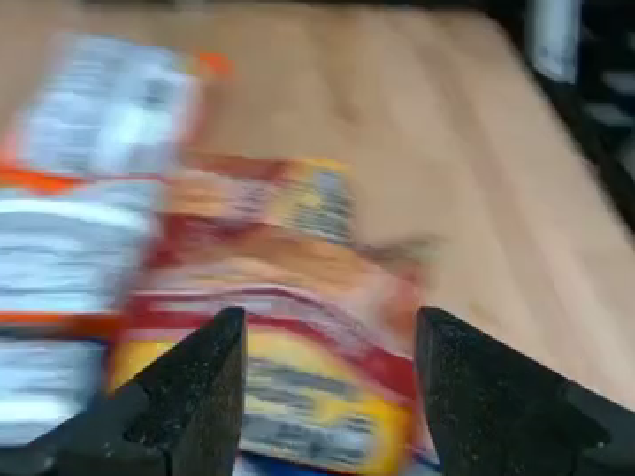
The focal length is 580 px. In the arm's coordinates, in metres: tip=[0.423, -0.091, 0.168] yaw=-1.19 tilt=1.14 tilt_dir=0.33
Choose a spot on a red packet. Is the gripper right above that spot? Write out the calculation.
Red packet: pixel (289, 303)
Where the gripper would land: below the picture
Offset right in the picture ≈ 0.005 m
Offset up in the picture ≈ 0.083 m
Picture right, in the arm's axes = (cos(yaw), sin(yaw)) = (cos(-1.19), sin(-1.19)) = (0.372, -0.928)
Picture up, in the arm's axes = (-sin(yaw), cos(yaw)) = (0.928, 0.372)
Move = offset right * picture right + offset up * picture up = 0.005 * (0.372, -0.928) + 0.083 * (0.928, 0.372) = (0.079, 0.026) m
Goal = tip + move = (0.423, -0.091) + (0.079, 0.026) = (0.502, -0.065) m
Length of the move = sqrt(0.079^2 + 0.026^2) = 0.083 m
Lined up (within 0.02 m)? 0.083 >= 0.02, so no
